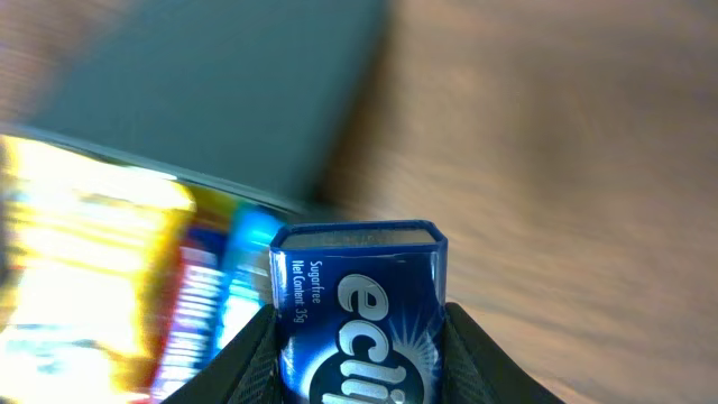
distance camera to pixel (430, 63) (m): 0.232
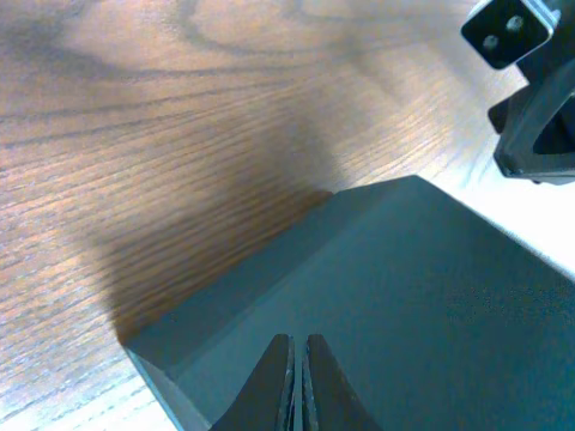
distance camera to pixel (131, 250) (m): 0.234
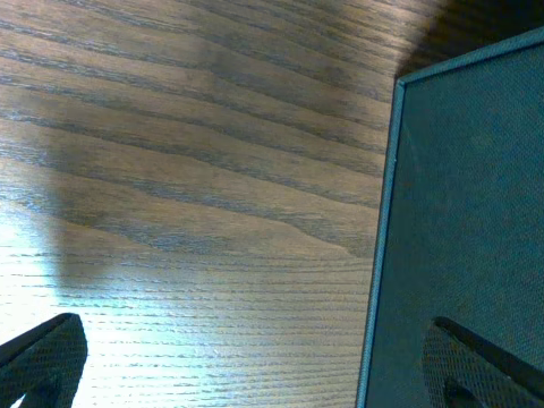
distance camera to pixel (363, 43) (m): 0.158
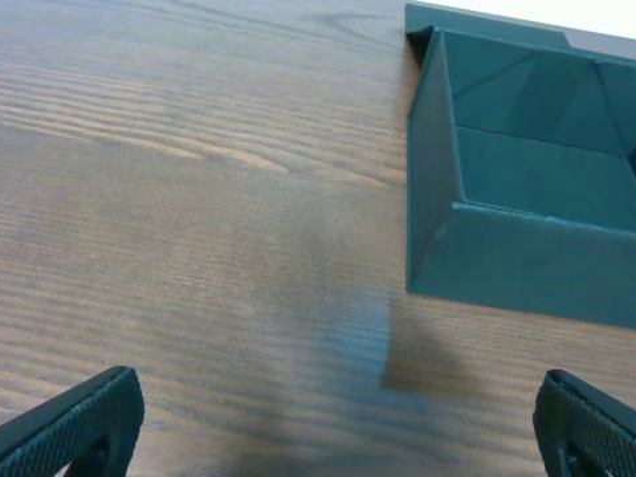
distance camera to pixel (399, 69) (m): 0.418
